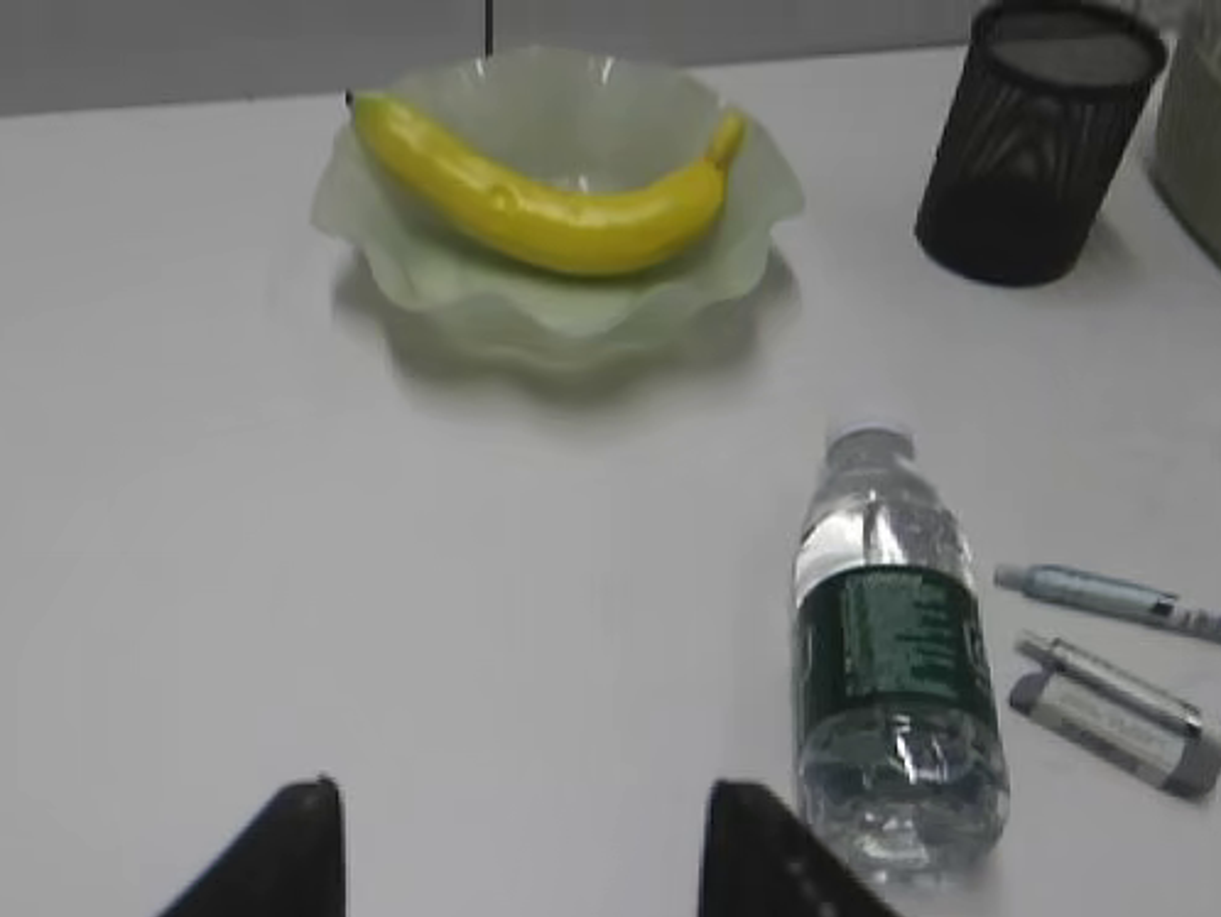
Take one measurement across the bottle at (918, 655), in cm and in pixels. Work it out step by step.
Actual size ≈ 5.6 cm
Opposite edges: (793, 655), (986, 655)
Apparent size = 986 - 793 = 193 px
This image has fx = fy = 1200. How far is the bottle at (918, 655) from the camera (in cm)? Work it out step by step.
Distance = focal length * actual size / apparent size = 1200 * 5.6 / 193 = 34.8 cm
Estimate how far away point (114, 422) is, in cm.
51.0
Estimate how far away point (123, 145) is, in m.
0.652
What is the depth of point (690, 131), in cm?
58.6
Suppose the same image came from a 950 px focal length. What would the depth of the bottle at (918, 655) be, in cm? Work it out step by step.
Distance = focal length * actual size / apparent size = 950 * 5.6 / 193 = 27.6 cm
